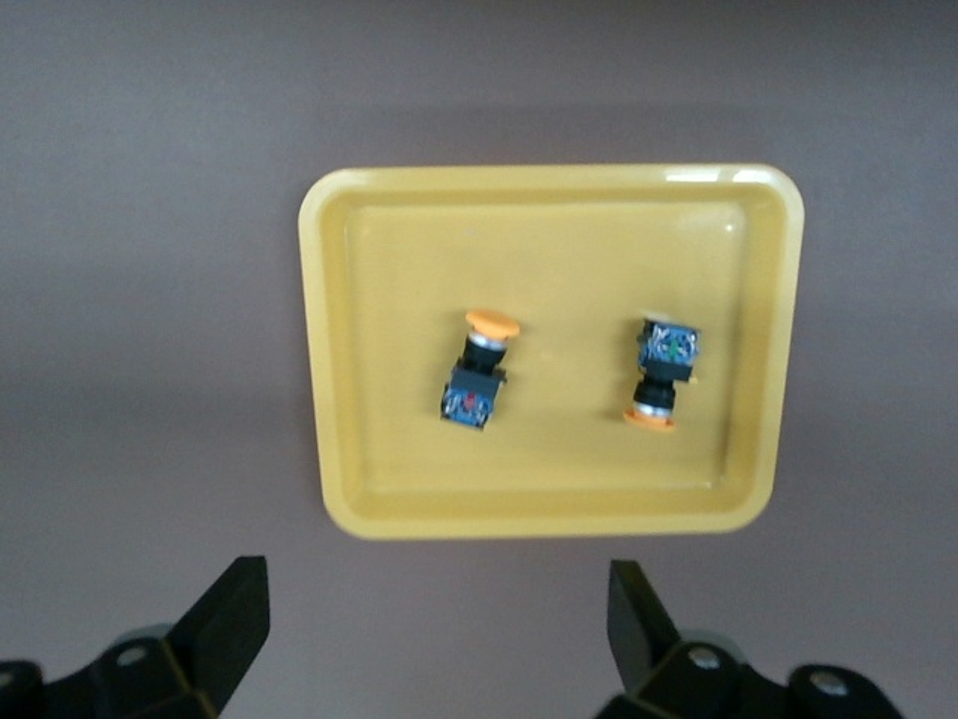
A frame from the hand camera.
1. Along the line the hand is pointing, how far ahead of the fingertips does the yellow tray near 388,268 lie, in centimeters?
26.3
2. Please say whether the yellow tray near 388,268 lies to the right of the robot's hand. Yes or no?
No.
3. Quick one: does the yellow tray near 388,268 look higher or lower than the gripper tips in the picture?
Higher.
